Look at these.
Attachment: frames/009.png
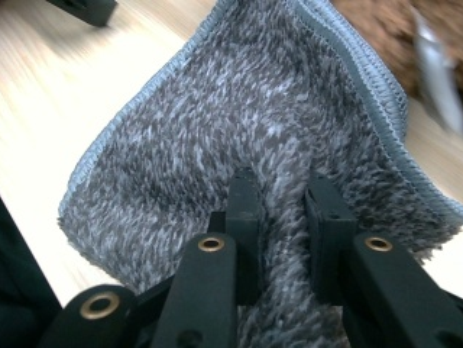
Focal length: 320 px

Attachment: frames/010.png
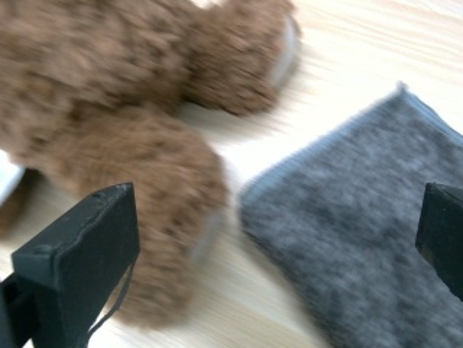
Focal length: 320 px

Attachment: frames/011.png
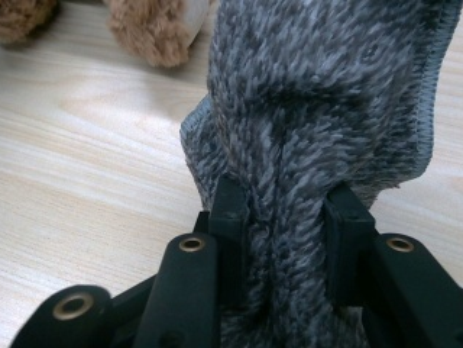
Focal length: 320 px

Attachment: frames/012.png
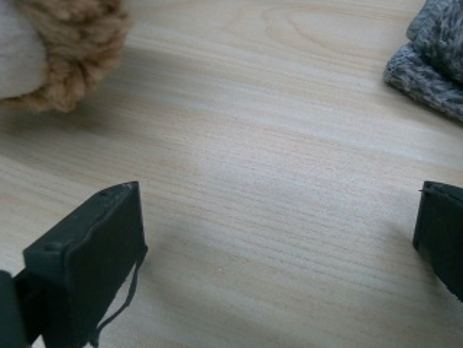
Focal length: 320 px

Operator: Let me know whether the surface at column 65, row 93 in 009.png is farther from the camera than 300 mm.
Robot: Nope.
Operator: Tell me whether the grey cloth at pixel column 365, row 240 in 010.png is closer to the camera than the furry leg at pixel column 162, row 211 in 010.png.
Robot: Nope.
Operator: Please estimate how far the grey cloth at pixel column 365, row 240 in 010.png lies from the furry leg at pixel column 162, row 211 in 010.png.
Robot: approx 104 mm
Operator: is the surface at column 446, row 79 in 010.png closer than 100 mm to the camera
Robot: Nope.
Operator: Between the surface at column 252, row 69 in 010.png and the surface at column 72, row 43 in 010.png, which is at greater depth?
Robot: The farther one is the surface at column 252, row 69 in 010.png.
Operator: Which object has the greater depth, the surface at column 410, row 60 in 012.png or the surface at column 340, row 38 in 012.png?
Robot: The surface at column 340, row 38 in 012.png, by depth.
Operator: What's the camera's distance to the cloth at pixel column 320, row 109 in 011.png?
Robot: It's about 80 mm away.
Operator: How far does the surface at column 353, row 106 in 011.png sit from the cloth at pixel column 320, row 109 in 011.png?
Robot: The distance is about 8 mm.
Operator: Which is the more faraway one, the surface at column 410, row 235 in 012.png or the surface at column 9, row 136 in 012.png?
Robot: That would be the surface at column 9, row 136 in 012.png.
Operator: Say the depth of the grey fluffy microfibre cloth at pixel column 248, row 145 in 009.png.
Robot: It's roughly 115 mm from the lens.
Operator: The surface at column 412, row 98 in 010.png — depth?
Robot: Its depth is about 213 mm.
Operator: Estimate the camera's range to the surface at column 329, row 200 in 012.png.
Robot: The depth is 108 mm.
